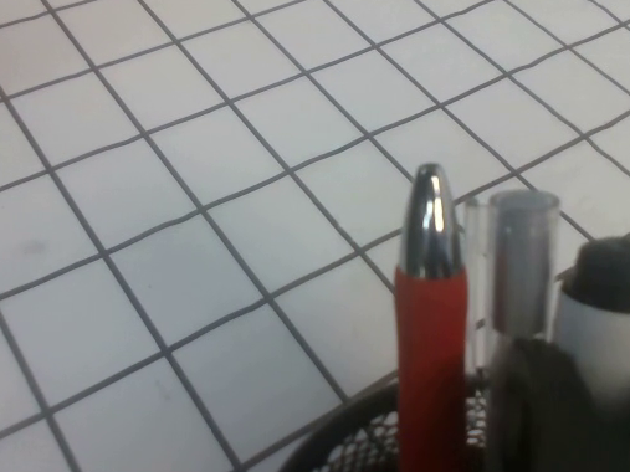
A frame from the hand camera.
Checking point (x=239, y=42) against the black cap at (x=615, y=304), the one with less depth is the black cap at (x=615, y=304).
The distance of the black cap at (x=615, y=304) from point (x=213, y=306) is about 17.1 centimeters.
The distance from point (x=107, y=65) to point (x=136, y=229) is 9.7 centimeters.
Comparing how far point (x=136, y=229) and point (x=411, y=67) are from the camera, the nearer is point (x=136, y=229).
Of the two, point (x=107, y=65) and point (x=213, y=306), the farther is point (x=107, y=65).
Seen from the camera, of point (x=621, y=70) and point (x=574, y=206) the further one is point (x=621, y=70).
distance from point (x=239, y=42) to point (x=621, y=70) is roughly 17.9 centimeters
